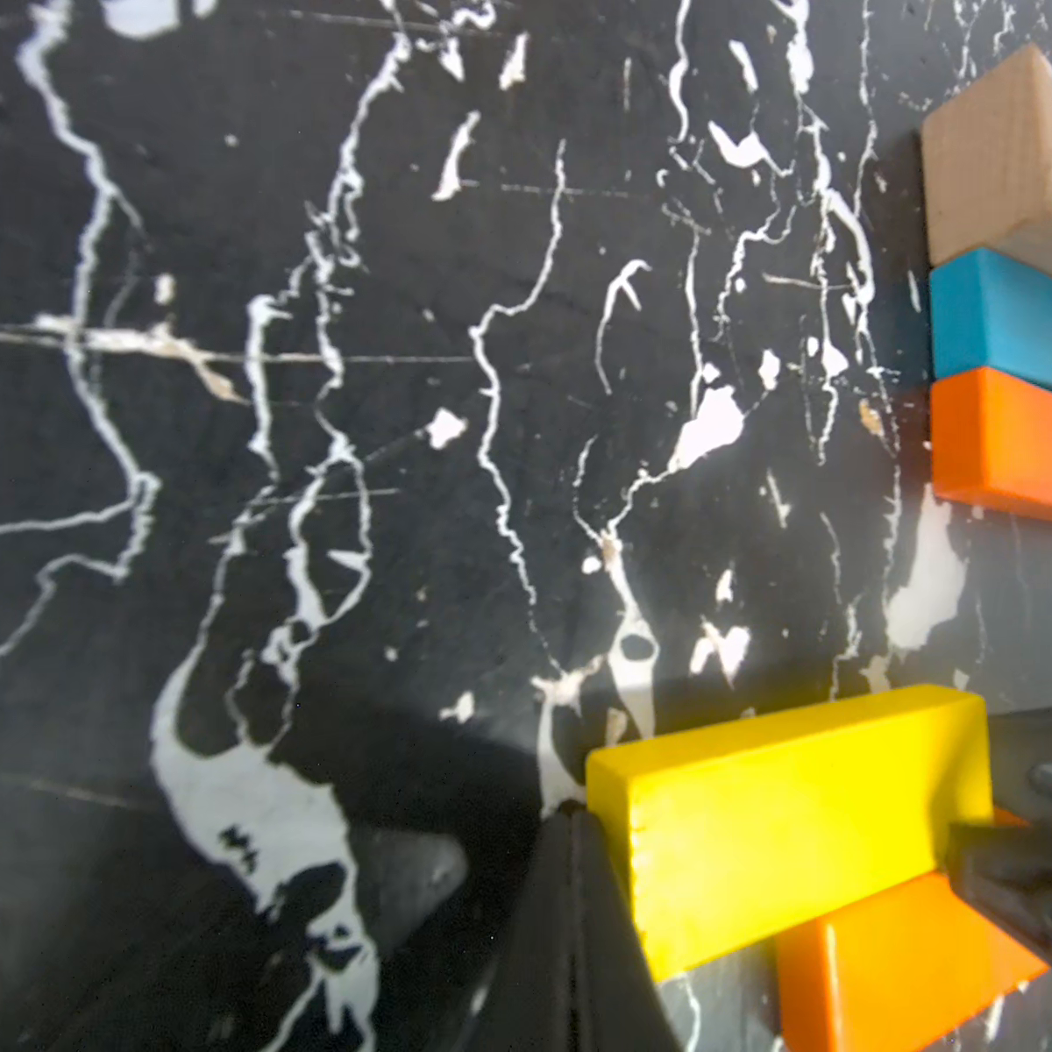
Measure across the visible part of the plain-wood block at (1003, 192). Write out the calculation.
Real span ≈ 4.8 cm
Edges: (959, 94), (1039, 269)
Span in pixels = sqrt((1039 - 959)^2 + (269 - 94)^2) = 192 px
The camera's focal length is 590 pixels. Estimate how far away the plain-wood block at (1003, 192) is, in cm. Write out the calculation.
Depth = focal length * real span / span in pixels = 590 * 4.8 / 192 = 14.8 cm
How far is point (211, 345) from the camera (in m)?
0.085
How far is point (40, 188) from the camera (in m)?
0.078
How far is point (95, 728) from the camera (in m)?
0.075
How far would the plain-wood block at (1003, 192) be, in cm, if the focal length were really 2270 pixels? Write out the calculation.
Depth = focal length * real span / span in pixels = 2270 * 4.8 / 192 = 56.8 cm
